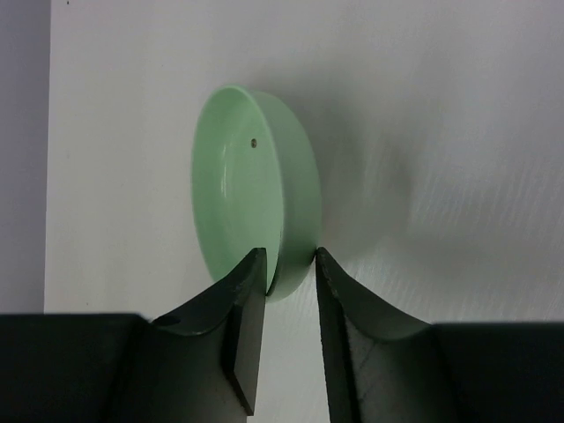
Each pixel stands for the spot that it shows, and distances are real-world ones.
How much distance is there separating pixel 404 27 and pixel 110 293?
0.32 m

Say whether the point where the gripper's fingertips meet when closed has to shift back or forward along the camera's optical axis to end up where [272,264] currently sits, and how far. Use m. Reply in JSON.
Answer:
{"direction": "forward", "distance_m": 0.020}

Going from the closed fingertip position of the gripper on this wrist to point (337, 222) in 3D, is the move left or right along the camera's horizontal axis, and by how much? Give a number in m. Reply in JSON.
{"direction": "right", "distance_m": 0.026}

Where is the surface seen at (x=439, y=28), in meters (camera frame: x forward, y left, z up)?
(0.150, -0.067, 0.081)

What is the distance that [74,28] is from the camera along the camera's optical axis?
1.031 ft

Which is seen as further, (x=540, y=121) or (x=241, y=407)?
(x=540, y=121)

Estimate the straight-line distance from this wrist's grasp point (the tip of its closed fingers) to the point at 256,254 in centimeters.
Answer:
1.9

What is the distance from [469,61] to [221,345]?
15.1cm

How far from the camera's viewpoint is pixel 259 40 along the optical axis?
20.3 cm

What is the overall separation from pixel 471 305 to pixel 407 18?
13.5 centimetres

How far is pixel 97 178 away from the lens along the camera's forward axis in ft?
1.04

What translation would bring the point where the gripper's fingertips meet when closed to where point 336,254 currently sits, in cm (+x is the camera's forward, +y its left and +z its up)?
(4.1, -2.6, -0.4)

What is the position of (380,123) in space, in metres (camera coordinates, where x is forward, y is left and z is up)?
(0.169, -0.046, 0.043)

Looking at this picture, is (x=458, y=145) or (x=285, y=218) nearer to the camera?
(x=285, y=218)

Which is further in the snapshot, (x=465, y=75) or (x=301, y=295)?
(x=301, y=295)

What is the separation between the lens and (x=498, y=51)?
0.14 m

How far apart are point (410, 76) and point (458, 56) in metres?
0.02

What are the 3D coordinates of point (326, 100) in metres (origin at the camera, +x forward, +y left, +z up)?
(0.183, -0.021, 0.059)

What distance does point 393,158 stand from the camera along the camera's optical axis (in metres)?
0.17

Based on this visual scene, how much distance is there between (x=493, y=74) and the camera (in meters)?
0.14

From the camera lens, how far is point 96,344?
33 millimetres

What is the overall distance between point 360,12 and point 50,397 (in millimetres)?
189

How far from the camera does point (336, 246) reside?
189 millimetres

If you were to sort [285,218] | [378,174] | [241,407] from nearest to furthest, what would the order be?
[241,407], [285,218], [378,174]

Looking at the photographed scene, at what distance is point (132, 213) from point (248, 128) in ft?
0.53

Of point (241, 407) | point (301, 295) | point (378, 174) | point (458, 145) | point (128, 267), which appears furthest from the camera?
point (128, 267)

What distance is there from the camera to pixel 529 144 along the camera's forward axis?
5.39 inches
